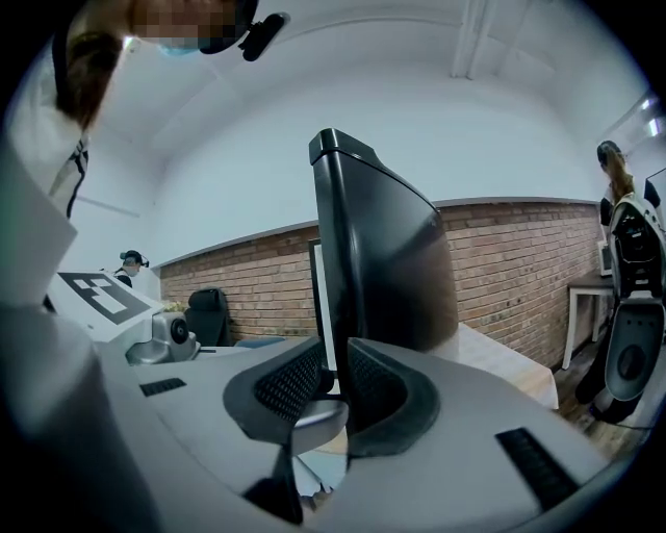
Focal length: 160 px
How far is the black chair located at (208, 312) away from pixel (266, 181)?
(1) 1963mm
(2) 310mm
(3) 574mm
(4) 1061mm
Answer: (4) 1061mm
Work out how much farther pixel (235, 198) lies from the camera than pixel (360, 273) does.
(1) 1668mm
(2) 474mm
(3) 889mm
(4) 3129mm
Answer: (3) 889mm
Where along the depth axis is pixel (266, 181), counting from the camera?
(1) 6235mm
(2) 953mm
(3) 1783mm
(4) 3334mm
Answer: (2) 953mm
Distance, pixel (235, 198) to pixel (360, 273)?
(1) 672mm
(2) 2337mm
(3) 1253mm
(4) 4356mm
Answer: (3) 1253mm
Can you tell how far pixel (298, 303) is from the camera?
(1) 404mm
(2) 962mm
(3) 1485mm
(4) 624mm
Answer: (2) 962mm
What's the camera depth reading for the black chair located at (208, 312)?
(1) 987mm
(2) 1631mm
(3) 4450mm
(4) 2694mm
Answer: (1) 987mm
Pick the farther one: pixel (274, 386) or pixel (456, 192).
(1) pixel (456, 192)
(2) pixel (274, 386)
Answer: (1) pixel (456, 192)
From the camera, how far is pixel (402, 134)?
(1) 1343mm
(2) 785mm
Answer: (2) 785mm
